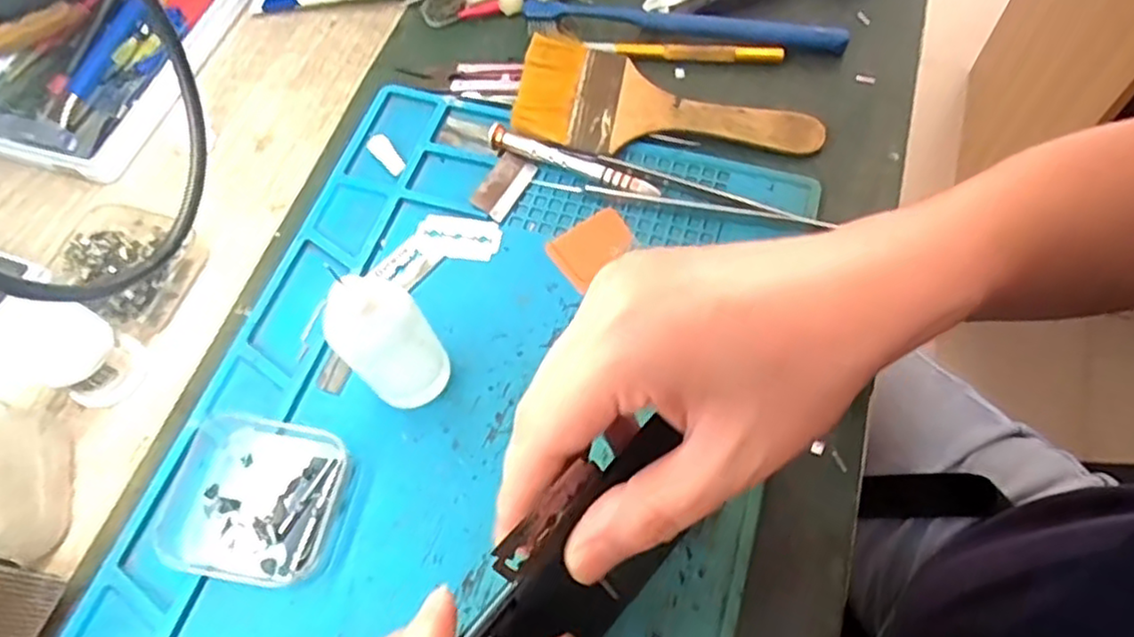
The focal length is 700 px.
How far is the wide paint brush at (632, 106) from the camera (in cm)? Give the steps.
Opposite edges: (524, 56), (820, 150)
True size parallel to the image plane ≈ 16.6 cm
Size in the image = sqrt((820 - 524)^2 + (150 - 56)^2) = 311 px
Depth = focal length * true size / size in the image = 700 * 16.6 / 311 = 37.4 cm
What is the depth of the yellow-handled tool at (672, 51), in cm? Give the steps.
Opposite edges: (589, 47), (785, 54)
True size parallel to the image plane ≈ 11.4 cm
Size in the image = sqrt((785 - 589)^2 + (54 - 47)^2) = 196 px
Depth = focal length * true size / size in the image = 700 * 11.4 / 196 = 40.7 cm
